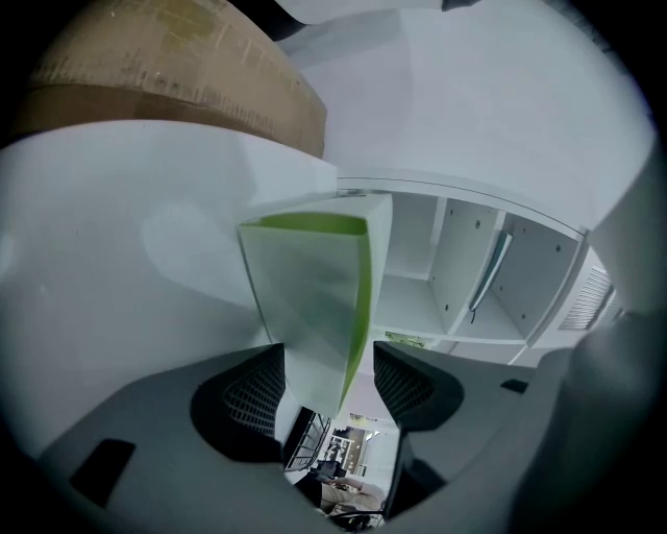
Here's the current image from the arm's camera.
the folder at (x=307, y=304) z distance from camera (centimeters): 6
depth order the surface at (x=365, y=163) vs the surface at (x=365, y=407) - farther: surface at (x=365, y=407)
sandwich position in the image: not in frame
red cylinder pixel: no red cylinder in this image
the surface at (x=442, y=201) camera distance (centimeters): 36
